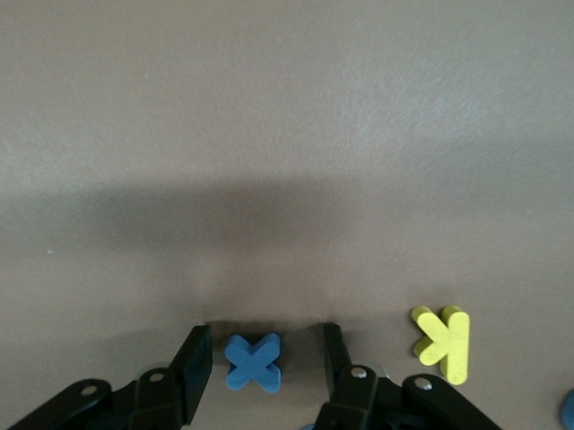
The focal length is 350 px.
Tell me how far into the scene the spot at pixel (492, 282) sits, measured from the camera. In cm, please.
15.1
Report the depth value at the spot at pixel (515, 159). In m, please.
0.144
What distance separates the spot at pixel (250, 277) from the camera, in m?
0.153
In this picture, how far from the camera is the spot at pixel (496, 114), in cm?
14.2
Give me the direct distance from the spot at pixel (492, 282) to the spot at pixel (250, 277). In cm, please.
10.6
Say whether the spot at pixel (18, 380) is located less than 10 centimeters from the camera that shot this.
no
